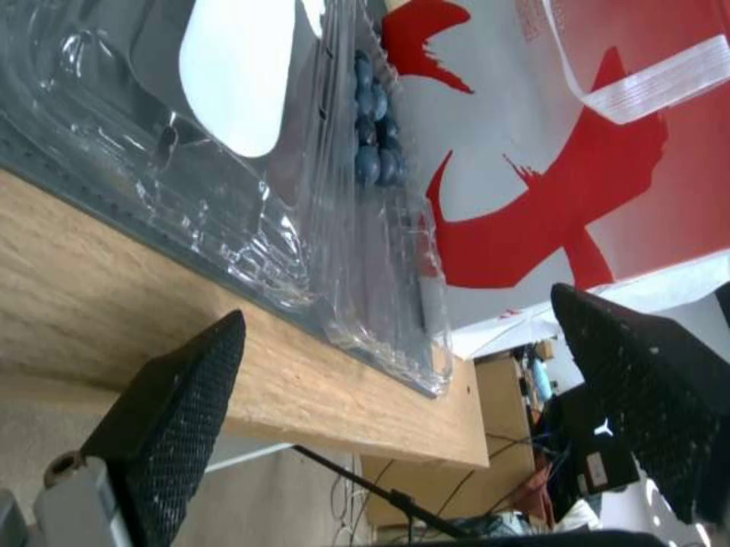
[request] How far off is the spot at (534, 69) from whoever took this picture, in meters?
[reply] 0.332 meters
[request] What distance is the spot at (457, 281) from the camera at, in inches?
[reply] 13.6 inches
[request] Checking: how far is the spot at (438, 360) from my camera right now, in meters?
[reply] 0.388 meters
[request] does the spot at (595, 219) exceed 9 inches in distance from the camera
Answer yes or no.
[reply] yes
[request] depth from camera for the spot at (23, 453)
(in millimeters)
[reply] 701 millimeters
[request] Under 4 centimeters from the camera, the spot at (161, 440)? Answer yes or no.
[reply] no
